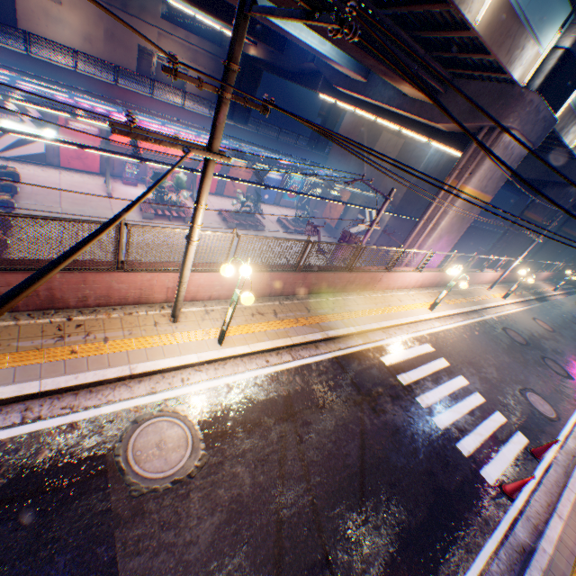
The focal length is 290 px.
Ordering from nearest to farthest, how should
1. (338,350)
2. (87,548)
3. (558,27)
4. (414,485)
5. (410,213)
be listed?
(87,548)
(414,485)
(338,350)
(558,27)
(410,213)

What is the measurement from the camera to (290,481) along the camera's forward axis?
17.9 ft

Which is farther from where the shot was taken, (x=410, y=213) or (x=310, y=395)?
(x=410, y=213)

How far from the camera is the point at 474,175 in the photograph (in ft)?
46.6

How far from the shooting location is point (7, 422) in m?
4.56

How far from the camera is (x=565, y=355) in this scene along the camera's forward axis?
16219 millimetres

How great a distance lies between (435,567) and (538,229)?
92.2 feet

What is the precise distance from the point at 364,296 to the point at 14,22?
48.1 meters

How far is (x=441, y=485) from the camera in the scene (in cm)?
661

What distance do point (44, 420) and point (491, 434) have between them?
11.1 m

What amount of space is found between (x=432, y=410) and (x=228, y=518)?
21.2ft

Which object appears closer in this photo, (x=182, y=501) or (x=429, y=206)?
(x=182, y=501)

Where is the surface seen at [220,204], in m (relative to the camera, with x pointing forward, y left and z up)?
(29.83, 7.04, 8.62)

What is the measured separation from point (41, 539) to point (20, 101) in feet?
55.3

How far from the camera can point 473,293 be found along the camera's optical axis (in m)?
18.1

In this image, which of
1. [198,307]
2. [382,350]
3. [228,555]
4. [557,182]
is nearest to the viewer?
[228,555]

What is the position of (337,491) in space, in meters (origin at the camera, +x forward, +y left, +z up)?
(5.63, -0.96, -3.98)

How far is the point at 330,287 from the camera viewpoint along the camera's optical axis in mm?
10969

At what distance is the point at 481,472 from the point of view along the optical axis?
24.2ft

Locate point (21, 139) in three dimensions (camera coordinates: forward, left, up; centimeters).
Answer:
(2092, 1939, 1082)

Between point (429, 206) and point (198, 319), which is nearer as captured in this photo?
point (198, 319)

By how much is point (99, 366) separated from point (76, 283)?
185cm

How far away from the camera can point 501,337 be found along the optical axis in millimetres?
14820
